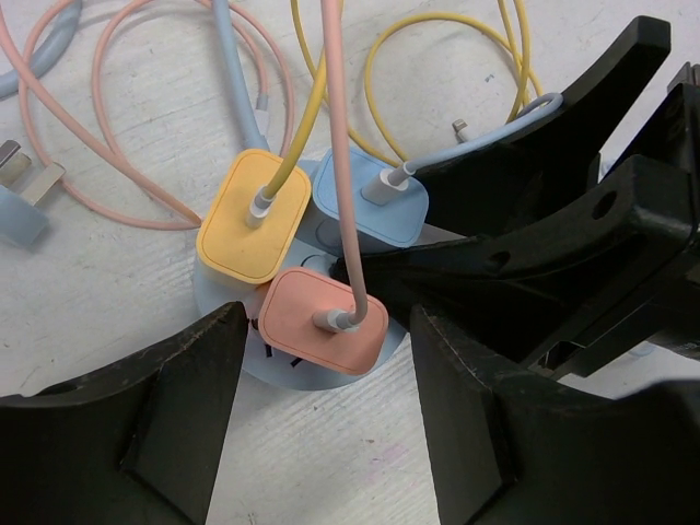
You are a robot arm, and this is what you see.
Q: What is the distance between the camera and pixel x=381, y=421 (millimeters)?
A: 220mm.
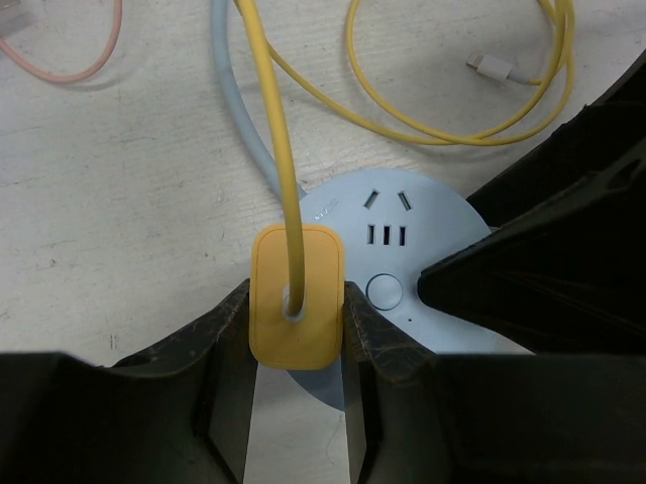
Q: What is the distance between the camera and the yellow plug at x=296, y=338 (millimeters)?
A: 116mm.
